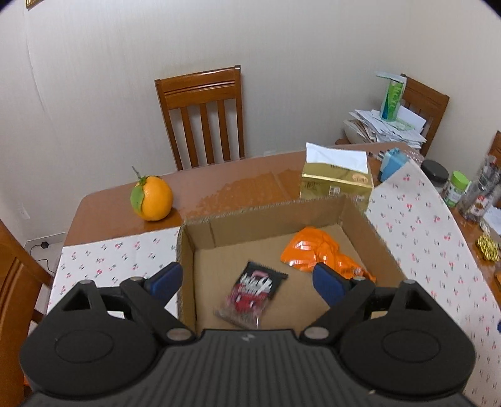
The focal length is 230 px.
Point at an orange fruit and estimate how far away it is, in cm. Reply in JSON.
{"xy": [152, 197], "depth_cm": 37.6}
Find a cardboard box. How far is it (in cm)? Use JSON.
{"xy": [321, 180], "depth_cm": 38.9}
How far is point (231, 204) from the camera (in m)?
0.438
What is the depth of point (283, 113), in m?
1.146
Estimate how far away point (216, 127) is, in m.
1.075
